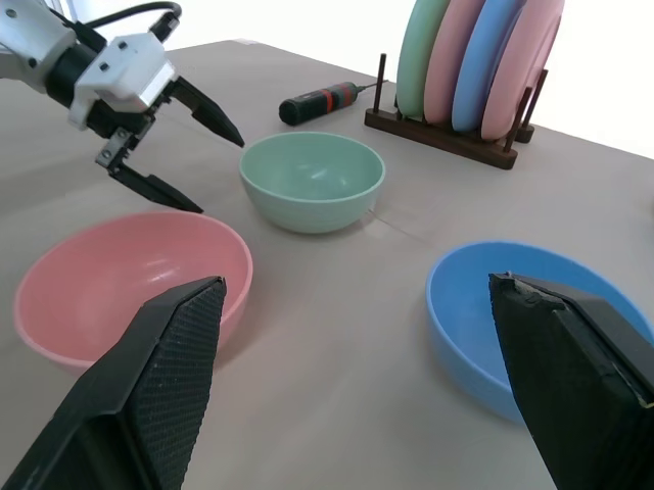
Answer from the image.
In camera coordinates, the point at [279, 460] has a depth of 0.21 m.
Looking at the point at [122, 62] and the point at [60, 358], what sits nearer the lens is the point at [60, 358].
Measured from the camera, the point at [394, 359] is 0.27 m away.
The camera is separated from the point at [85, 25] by 0.29 m.
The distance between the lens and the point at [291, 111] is 0.55 m.
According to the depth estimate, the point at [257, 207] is 0.36 m from the camera.
